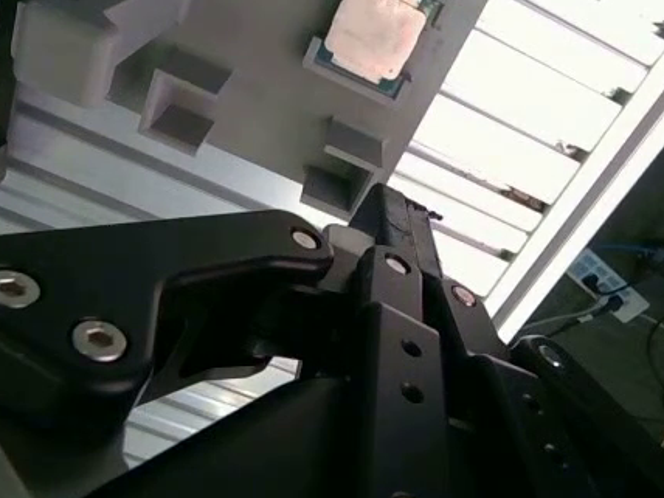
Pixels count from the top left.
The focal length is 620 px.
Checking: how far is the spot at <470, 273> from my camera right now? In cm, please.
41.1cm
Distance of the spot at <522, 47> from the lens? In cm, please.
33.1cm
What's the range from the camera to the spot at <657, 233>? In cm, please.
126.9cm
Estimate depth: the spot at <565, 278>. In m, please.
1.354m
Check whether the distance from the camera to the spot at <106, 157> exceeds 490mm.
no
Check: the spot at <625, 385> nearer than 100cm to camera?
no
